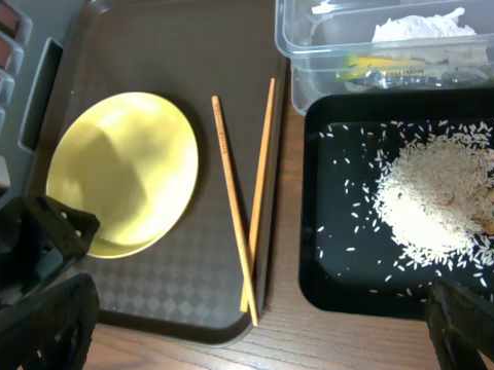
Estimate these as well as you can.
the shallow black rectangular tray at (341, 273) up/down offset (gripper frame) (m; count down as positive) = 0.126
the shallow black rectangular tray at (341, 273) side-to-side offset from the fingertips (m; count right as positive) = 0.074
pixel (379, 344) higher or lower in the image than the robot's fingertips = lower
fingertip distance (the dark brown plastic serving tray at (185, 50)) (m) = 0.376
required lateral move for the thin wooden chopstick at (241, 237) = left
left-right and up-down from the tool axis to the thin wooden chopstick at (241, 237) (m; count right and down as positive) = [-0.017, 0.110]
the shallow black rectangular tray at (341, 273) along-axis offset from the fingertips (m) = 0.166
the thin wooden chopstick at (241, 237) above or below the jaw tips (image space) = above
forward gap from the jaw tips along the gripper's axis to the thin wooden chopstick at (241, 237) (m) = 0.200
